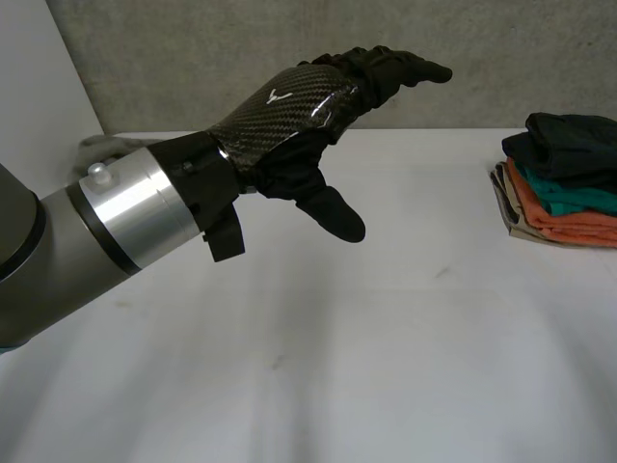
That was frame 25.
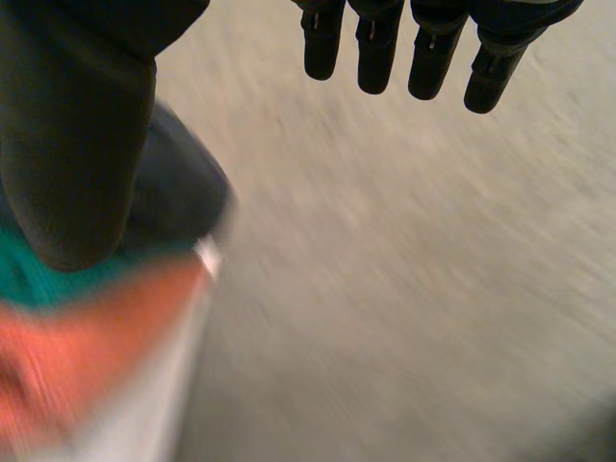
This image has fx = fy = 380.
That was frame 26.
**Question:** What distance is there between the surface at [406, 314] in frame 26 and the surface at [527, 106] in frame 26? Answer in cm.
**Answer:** approx. 42.3 cm

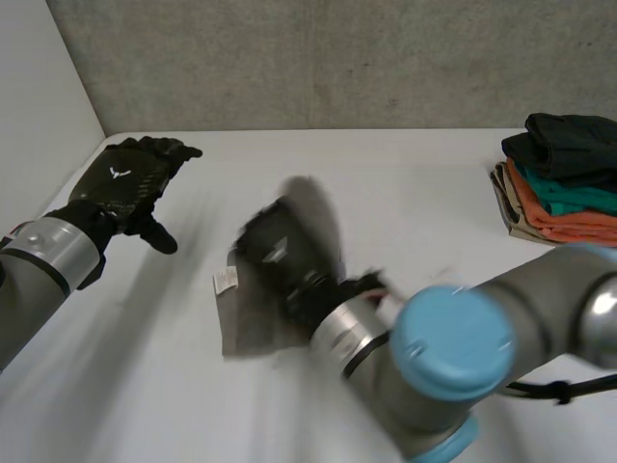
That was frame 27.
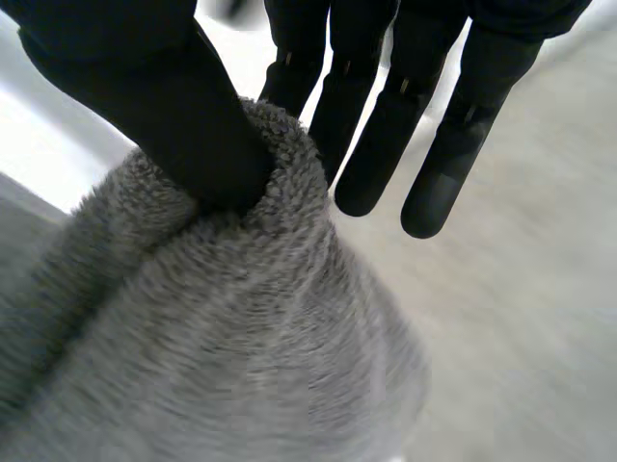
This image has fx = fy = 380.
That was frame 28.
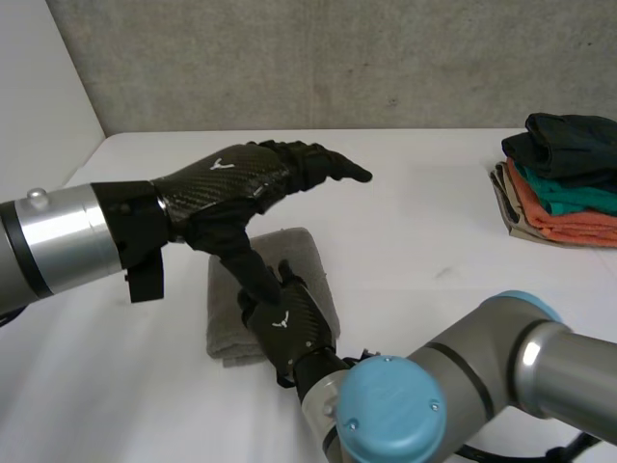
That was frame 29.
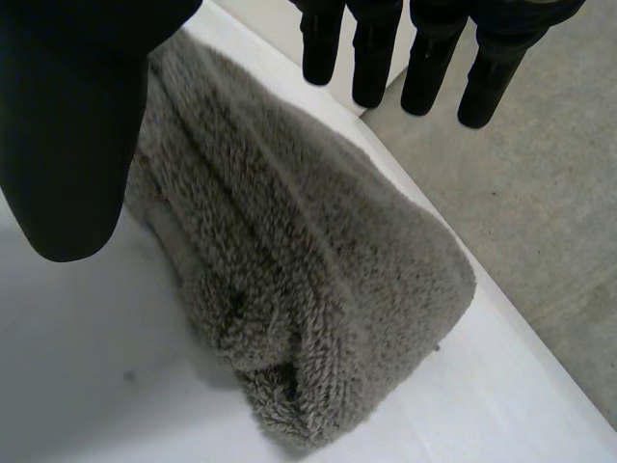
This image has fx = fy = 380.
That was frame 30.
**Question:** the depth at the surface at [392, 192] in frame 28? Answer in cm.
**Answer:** approx. 85.4 cm

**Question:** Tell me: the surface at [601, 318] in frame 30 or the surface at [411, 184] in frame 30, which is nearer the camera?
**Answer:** the surface at [601, 318] in frame 30

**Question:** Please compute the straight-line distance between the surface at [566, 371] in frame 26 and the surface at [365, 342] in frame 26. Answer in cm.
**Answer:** approx. 47.9 cm

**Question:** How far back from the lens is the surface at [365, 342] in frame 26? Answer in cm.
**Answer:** approx. 73.9 cm

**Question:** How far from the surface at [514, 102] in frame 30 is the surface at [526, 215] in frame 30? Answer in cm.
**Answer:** approx. 21.8 cm

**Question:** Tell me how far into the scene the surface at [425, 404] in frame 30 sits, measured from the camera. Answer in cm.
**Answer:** approx. 21.6 cm

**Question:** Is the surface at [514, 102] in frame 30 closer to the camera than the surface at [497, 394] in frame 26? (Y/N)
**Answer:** Y

